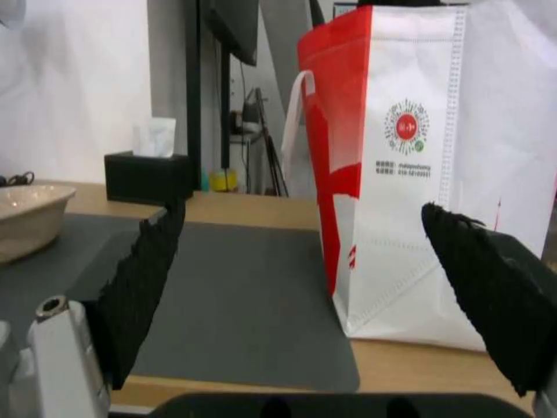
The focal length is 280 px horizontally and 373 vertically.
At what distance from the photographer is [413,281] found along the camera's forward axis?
1.080 feet

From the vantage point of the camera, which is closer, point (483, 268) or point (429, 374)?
point (483, 268)

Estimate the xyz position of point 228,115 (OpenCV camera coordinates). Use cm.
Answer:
(-27.3, -39.3, 155.7)

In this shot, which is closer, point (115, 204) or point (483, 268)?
point (483, 268)

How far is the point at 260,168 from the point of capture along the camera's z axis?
2.855 m

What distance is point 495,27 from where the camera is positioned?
27.7 cm

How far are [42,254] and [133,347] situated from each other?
566 mm

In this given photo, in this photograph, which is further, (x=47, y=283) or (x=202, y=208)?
(x=202, y=208)

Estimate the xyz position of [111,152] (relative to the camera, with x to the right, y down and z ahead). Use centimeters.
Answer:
(-55.6, -14.4, 93.1)

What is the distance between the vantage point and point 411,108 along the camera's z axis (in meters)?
0.307

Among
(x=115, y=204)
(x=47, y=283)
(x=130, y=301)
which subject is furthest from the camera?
(x=115, y=204)

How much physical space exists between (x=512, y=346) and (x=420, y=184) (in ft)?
0.827

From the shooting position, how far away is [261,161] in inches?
113.56

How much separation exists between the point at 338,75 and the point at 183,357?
309 millimetres

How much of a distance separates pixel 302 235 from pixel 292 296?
0.211m

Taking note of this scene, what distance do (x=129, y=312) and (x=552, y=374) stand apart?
0.116 m

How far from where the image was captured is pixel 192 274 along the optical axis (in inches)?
18.44

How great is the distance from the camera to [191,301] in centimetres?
40.7

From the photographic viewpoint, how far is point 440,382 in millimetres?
309

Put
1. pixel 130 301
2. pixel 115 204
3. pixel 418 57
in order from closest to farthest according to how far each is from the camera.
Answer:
pixel 130 301 < pixel 418 57 < pixel 115 204

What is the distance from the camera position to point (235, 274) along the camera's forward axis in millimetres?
475

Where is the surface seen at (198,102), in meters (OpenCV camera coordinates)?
(-0.287, -0.289, 1.006)

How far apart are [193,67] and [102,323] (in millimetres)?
1014
